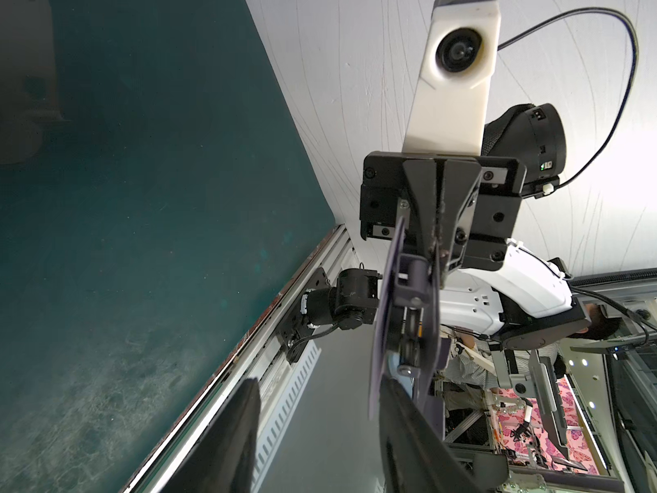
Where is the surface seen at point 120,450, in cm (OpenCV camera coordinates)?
(-18.5, 17.0, 24.8)

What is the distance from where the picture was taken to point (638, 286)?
585 mm

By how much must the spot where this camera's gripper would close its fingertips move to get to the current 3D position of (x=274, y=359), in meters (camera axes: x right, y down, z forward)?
(-0.084, 0.118, 0.340)

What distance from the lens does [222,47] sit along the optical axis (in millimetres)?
479

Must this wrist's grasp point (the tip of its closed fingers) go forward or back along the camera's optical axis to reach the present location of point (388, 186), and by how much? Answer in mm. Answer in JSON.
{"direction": "forward", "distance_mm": 102}

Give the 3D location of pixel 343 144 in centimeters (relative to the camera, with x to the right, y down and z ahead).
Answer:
(3.5, -24.0, 68.9)

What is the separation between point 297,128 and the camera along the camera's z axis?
0.71 m

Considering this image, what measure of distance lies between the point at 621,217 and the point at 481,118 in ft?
2.10

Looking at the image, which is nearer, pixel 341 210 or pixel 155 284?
pixel 155 284

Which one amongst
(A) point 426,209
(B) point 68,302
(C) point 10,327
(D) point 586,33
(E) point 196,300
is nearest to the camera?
(A) point 426,209

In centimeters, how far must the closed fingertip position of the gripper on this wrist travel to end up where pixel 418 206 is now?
10.6

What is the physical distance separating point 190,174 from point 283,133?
28.1 cm

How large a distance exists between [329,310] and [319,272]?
0.418 feet

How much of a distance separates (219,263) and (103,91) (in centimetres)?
22.1

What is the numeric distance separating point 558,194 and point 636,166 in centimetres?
12.0

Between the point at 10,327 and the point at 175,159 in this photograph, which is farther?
the point at 175,159

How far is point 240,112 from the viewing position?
485 mm

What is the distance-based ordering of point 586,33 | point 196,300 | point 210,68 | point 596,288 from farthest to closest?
1. point 596,288
2. point 586,33
3. point 210,68
4. point 196,300

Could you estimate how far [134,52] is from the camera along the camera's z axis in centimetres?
33.2

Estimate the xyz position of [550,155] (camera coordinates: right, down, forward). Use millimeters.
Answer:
(176, -68, 221)

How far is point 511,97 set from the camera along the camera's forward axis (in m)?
0.54

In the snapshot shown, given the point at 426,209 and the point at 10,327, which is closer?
the point at 426,209

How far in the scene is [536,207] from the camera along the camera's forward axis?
60.7cm

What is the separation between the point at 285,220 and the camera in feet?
1.76

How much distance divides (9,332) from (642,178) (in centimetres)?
91.0

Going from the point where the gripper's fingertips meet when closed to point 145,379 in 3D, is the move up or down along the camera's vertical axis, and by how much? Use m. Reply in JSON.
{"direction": "down", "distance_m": 0.075}

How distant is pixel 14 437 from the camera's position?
0.20 m
